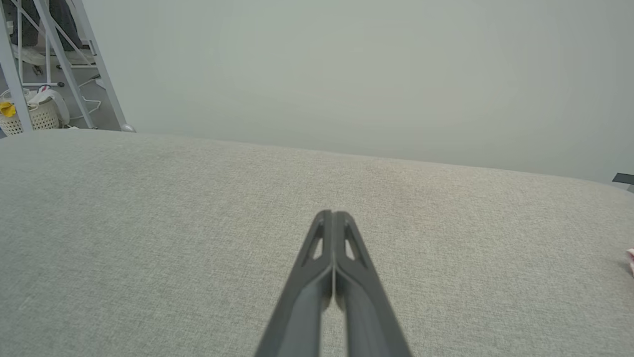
### Depth estimate for the point at (267, 4), please. Reply in plain English.
53.0cm, roughly.

### Tell me the distance from the viewpoint to the point at (611, 103). Reply in plain English.
The point at (611, 103) sits about 45.7cm away.

### If I'm looking through this camera, how far away is the point at (570, 175)? Reply in plain English.
53.3cm.

### camera to the point at (153, 127) distance pls
Reply in plain English.
Estimated at 75.9cm.

### Tell me how far it is between the point at (267, 4) and the point at (502, 138). Reply in plain English.
They're about 47.0cm apart.

### Say the depth of the point at (502, 138). Reply in plain English.
53.6cm from the camera.

